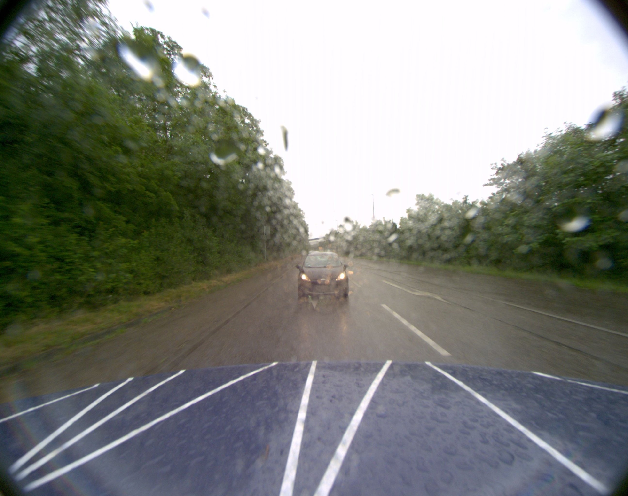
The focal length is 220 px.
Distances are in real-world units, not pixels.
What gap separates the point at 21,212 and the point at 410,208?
24390 millimetres

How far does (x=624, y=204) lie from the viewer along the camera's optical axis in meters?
7.58

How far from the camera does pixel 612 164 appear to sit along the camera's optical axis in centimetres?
785

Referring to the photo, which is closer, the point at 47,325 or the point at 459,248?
the point at 47,325

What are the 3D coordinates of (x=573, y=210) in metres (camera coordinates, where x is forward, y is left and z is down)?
(8.45, -9.92, -1.54)

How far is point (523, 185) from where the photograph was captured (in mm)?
11942

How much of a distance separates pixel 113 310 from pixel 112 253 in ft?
4.94

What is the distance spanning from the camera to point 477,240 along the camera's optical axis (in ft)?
53.9

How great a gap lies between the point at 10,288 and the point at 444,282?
1299 centimetres

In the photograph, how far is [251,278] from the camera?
13902 millimetres

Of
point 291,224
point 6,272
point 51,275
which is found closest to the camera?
point 6,272

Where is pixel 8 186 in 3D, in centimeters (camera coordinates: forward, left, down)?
(411, 572, -119)

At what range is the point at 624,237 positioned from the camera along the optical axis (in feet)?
25.1

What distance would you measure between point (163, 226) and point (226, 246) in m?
3.87

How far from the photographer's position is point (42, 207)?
192 inches

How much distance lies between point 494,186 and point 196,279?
53.4 ft

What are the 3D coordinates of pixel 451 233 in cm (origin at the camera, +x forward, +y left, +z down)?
(1680, -1042, -128)

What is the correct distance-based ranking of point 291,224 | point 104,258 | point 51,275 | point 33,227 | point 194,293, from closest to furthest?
point 33,227, point 51,275, point 104,258, point 194,293, point 291,224

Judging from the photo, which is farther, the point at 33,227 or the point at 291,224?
the point at 291,224

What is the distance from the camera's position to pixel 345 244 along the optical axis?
63688 millimetres

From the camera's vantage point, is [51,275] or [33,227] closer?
[33,227]

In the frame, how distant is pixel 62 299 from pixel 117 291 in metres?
0.99

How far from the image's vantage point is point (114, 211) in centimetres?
746
